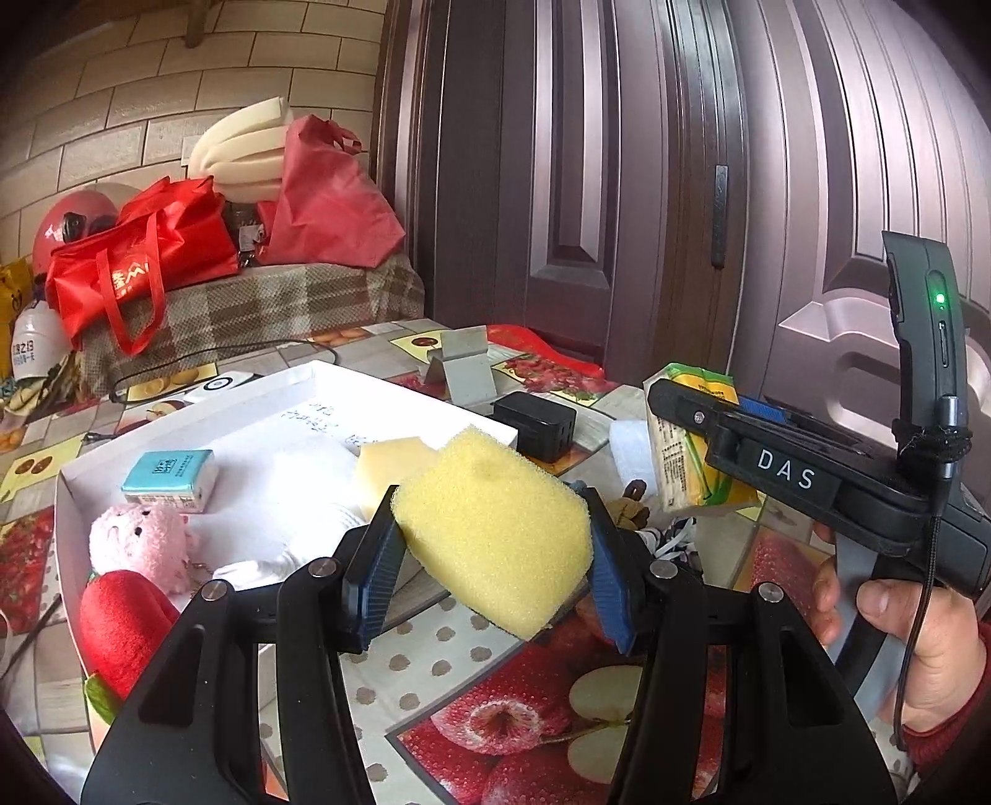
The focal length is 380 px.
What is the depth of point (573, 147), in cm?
63.5
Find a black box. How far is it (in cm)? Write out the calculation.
Pixel: (536, 425)
Edges: (492, 413), (572, 440)
Size in pixels = sqrt((572 - 492)^2 + (440 - 413)^2) = 84 px
Actual size: about 7.2 cm
Depth = focal length * actual size / size in pixels = 380 * 7.2 / 84 = 32.6 cm
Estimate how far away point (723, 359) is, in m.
0.437
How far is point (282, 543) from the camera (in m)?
0.196
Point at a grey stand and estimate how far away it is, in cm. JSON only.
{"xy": [465, 372], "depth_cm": 39.4}
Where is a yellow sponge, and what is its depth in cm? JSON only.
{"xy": [493, 533], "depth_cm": 9.6}
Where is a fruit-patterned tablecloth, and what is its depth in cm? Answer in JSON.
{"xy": [496, 731], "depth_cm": 11.3}
